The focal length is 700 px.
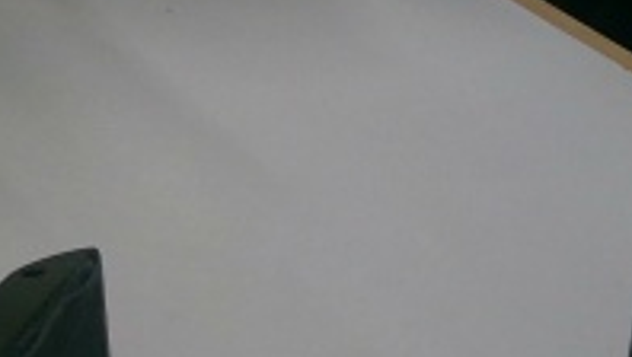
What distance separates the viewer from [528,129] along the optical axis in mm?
345

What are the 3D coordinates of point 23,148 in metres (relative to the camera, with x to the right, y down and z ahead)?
(-0.098, -0.010, 0.234)

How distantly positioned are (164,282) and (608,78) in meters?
0.33

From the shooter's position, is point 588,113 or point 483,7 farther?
point 483,7

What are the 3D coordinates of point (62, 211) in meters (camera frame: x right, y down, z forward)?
(-0.079, 0.011, 0.215)

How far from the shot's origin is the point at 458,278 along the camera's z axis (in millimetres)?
239

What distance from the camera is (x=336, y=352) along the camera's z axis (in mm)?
198

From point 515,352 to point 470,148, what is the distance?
4.70 inches

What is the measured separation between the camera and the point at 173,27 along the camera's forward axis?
1.090ft

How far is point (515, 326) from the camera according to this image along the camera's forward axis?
226 millimetres

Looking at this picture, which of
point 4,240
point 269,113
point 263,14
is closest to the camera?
point 4,240

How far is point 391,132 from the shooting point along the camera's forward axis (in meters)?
0.31

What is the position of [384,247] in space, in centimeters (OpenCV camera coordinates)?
(2.4, 2.4, 24.2)

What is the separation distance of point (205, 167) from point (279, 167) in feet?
0.09

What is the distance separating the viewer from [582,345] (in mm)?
226

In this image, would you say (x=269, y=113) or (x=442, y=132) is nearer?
(x=269, y=113)

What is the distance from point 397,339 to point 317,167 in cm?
8.6

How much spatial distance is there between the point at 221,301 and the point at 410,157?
0.12 m

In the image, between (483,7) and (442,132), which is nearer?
(442,132)

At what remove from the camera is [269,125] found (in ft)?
0.94

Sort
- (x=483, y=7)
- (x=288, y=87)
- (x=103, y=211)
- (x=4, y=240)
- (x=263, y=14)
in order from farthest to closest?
(x=483, y=7)
(x=263, y=14)
(x=288, y=87)
(x=103, y=211)
(x=4, y=240)

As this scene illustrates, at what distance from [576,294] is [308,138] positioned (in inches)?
4.69

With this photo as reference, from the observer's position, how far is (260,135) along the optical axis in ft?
0.91
